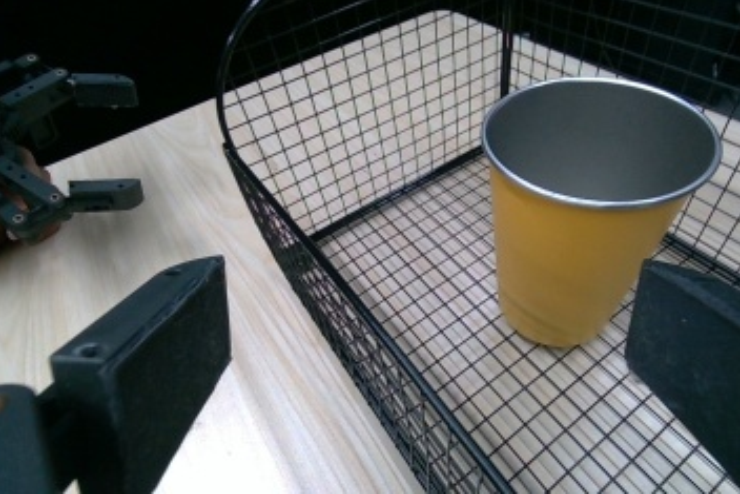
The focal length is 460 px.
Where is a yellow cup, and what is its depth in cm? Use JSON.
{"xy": [587, 234], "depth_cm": 16.2}
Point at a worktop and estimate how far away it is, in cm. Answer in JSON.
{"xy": [148, 232], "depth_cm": 35.8}
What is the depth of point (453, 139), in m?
0.39
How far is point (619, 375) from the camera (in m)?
0.23
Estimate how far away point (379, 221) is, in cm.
33.0
